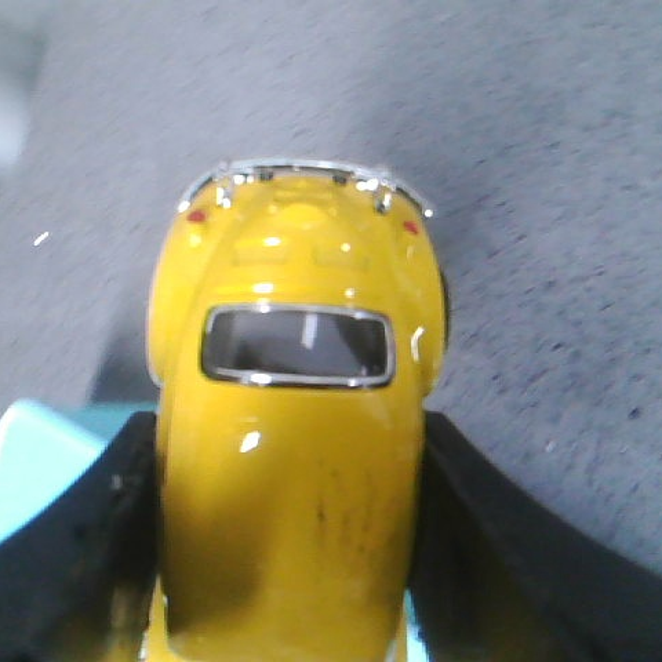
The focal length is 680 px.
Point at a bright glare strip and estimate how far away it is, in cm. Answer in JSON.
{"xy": [251, 440], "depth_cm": 8.5}
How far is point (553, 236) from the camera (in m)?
0.29
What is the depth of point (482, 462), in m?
0.10
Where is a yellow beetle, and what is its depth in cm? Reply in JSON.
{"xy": [298, 324], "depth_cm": 8.8}
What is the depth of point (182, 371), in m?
0.09
